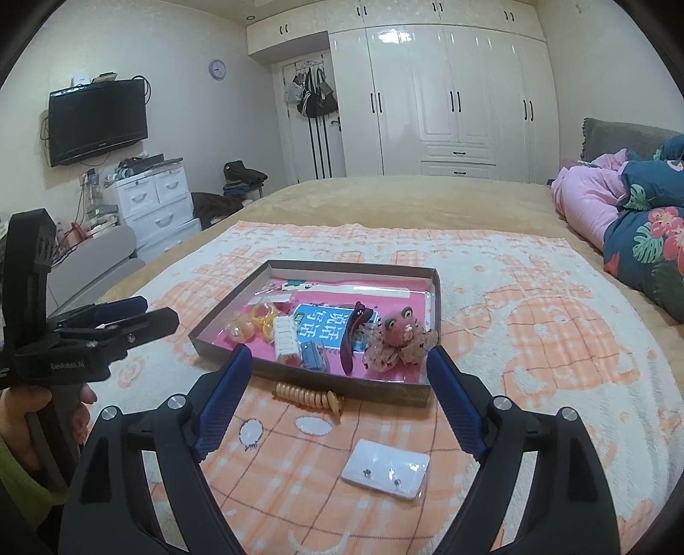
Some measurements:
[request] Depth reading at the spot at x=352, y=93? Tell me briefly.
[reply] Looks like 2189 mm.
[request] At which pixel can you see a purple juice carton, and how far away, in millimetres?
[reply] I'd need a view that shows the purple juice carton, and this one doesn't.
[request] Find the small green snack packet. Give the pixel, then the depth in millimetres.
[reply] I can't spot any small green snack packet.
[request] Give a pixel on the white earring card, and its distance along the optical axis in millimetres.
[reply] x=386, y=468, 168 mm
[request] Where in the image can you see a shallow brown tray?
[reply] x=342, y=387
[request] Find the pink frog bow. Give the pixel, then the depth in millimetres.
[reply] x=400, y=333, 268 mm
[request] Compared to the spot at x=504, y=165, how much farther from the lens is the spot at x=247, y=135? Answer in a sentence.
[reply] The spot at x=247, y=135 sits 417 mm further back.
